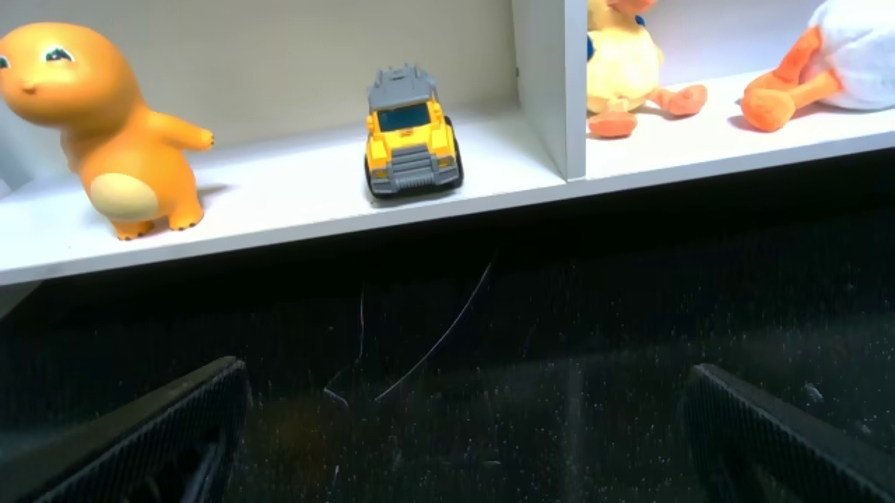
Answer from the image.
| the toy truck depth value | 11.2 inches |
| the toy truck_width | 2.1 inches |
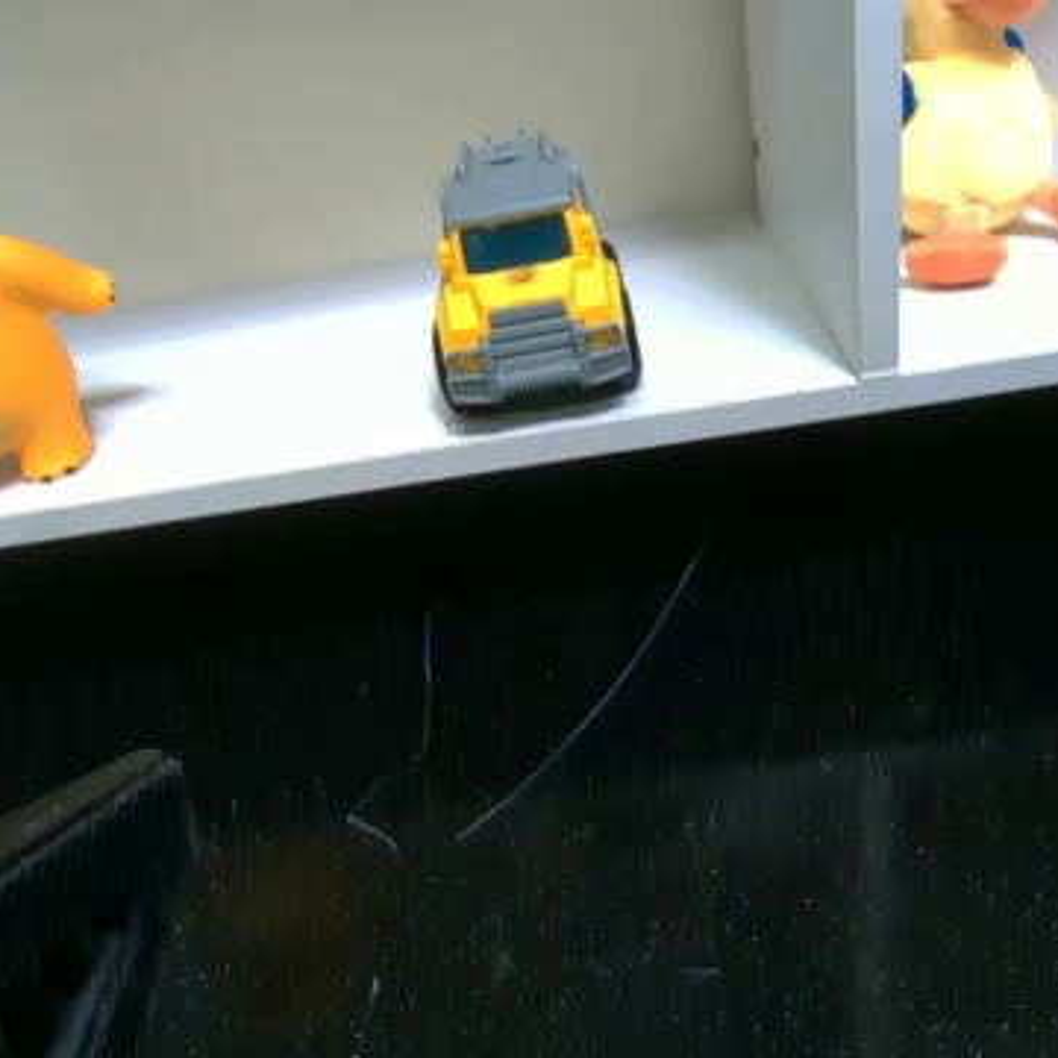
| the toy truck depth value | 11.2 inches |
